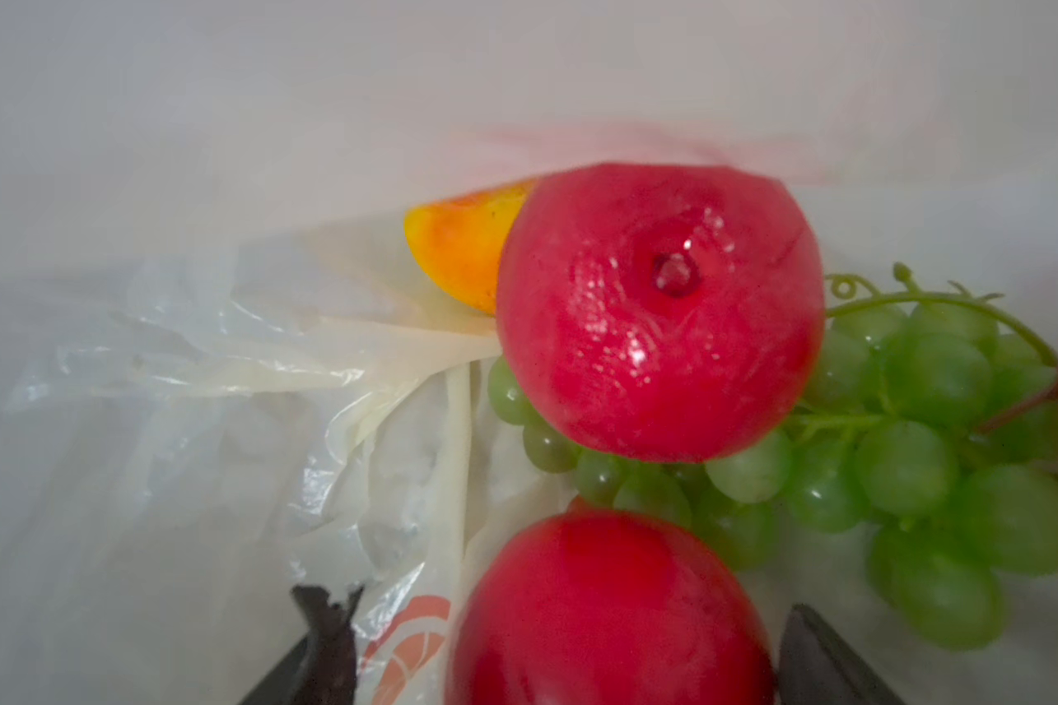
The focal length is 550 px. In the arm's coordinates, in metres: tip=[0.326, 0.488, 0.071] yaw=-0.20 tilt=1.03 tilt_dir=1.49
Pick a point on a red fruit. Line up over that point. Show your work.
Red fruit: pixel (660, 269)
Where the gripper would land: (572, 638)
Error right in the image ≈ 0.020 m
Error up in the image ≈ 0.040 m
Image right, in the arm's axes = (cos(yaw), sin(yaw)) = (cos(-0.20), sin(-0.20)) = (0.980, -0.199)
Image up, in the arm's axes = (-sin(yaw), cos(yaw)) = (0.199, 0.980)
Move = error right × image right + error up × image up = 0.020 × (0.980, -0.199) + 0.040 × (0.199, 0.980) = (0.028, 0.035) m
New position = tip + move = (0.326, 0.488) + (0.028, 0.035) = (0.354, 0.523) m
Distance to move = √(0.028² + 0.035²) = 0.045 m
Lined up to begin with (within 0.02 m)? 0.045 ≥ 0.02, so no
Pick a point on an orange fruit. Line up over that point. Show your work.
Orange fruit: pixel (458, 231)
Where the gripper would land: (572, 638)
Error right in the image ≈ -0.031 m
Error up in the image ≈ 0.090 m
Image right, in the arm's axes = (cos(yaw), sin(yaw)) = (cos(-0.20), sin(-0.20)) = (0.980, -0.199)
Image up, in the arm's axes = (-sin(yaw), cos(yaw)) = (0.199, 0.980)
Move = error right × image right + error up × image up = -0.031 × (0.980, -0.199) + 0.090 × (0.199, 0.980) = (-0.012, 0.094) m
New position = tip + move = (0.326, 0.488) + (-0.012, 0.094) = (0.314, 0.582) m
Distance to move = √((-0.012)² + 0.094²) = 0.095 m
Lined up to begin with (within 0.02 m)? 0.095 ≥ 0.02, so no
